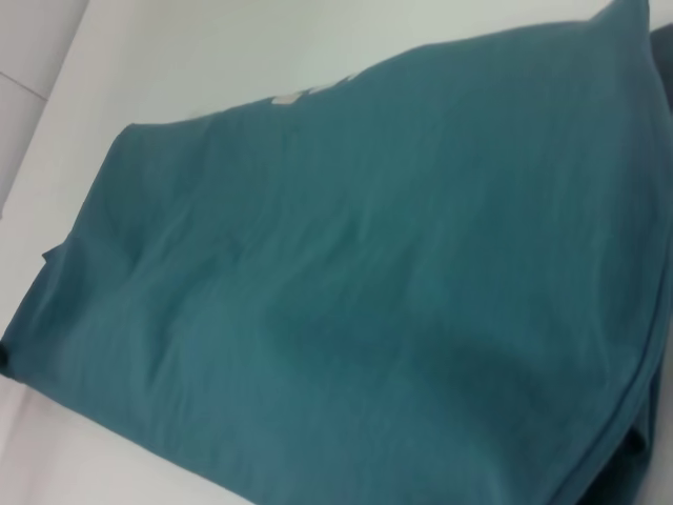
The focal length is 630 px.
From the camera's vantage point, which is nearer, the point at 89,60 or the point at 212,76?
the point at 212,76

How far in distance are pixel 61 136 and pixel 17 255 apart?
6.98 inches

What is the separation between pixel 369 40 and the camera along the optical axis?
410 mm

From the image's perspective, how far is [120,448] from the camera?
408mm

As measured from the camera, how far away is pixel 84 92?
0.849m

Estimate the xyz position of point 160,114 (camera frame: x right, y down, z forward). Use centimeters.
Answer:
(-17.5, -13.6, 61.5)

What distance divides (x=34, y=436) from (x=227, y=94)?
31.2 centimetres

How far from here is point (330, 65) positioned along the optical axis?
42.9 centimetres

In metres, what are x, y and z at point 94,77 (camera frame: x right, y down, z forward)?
(-0.326, -0.234, 0.845)

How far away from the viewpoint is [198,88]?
0.576 meters

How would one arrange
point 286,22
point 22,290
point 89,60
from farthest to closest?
point 89,60 > point 22,290 > point 286,22

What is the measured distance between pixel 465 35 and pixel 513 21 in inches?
1.15

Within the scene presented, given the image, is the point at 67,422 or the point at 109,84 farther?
the point at 109,84

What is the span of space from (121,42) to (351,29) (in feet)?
1.646

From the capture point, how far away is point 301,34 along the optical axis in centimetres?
47.9

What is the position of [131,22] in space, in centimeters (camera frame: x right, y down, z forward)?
(-27.1, -29.9, 82.7)

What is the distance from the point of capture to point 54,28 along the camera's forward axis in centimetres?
101.1

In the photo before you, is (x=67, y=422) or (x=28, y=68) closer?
(x=67, y=422)

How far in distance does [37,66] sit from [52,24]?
7.8 cm

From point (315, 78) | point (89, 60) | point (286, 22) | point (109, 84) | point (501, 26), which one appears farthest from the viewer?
point (89, 60)

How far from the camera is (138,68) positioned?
72.6cm

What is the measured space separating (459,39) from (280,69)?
180 millimetres

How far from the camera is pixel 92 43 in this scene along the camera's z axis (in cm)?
92.8
